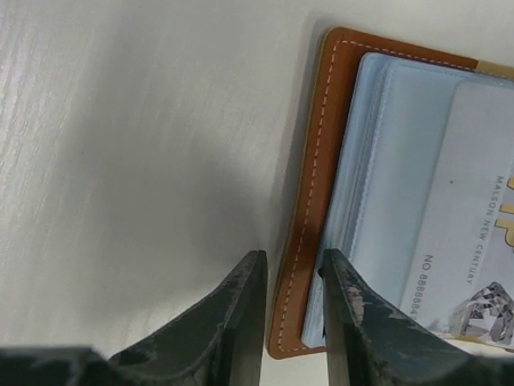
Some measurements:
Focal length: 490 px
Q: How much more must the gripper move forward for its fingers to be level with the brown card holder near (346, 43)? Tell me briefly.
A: Close to 4.1 centimeters.
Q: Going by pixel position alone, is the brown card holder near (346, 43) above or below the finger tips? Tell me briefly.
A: In the photo, the brown card holder near (346, 43) is above the finger tips.
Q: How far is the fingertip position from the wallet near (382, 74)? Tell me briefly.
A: Around 6.1 centimeters to the wallet near (382, 74).
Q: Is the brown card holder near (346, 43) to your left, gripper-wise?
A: No.
